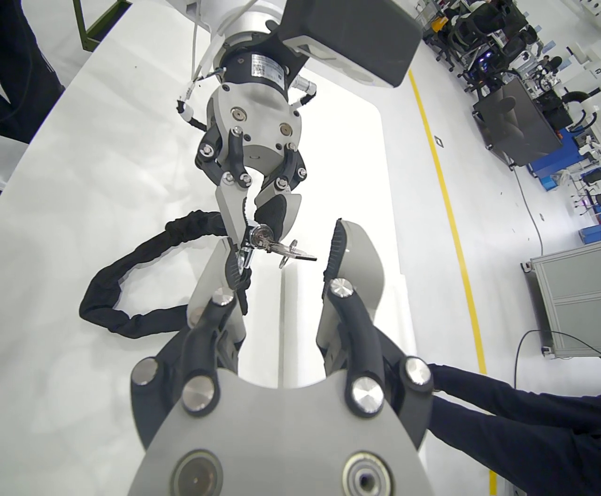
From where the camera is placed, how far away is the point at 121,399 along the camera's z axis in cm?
22.3

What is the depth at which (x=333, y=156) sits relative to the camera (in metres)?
0.461

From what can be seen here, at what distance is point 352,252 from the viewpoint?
97 mm

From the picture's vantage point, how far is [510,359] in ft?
5.359

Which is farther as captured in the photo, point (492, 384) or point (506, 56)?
point (506, 56)

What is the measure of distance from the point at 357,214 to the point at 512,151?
4.189m

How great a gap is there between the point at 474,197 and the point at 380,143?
2401 millimetres

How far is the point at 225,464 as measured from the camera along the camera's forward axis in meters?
0.047

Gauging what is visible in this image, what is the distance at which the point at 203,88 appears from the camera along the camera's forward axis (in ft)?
1.250

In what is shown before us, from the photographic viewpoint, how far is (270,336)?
0.300 meters

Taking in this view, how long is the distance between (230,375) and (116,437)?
267 mm

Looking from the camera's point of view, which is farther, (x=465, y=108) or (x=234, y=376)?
(x=465, y=108)

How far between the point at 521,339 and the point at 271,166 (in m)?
2.797

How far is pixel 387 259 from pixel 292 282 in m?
0.225

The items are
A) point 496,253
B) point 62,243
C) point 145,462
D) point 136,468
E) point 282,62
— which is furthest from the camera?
point 496,253

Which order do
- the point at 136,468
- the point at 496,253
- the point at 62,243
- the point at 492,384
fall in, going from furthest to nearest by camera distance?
the point at 496,253, the point at 492,384, the point at 62,243, the point at 136,468

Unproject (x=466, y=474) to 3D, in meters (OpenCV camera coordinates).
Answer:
(1.021, 1.308, 1.109)

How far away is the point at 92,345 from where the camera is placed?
8.97 inches

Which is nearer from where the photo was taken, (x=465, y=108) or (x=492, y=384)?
(x=492, y=384)

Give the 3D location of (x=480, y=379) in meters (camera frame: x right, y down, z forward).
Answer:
(0.785, 0.552, 0.843)

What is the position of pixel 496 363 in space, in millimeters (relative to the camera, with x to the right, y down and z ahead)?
(1572, 896, 1539)

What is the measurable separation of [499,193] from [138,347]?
12.229ft

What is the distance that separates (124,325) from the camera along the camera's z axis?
0.226m
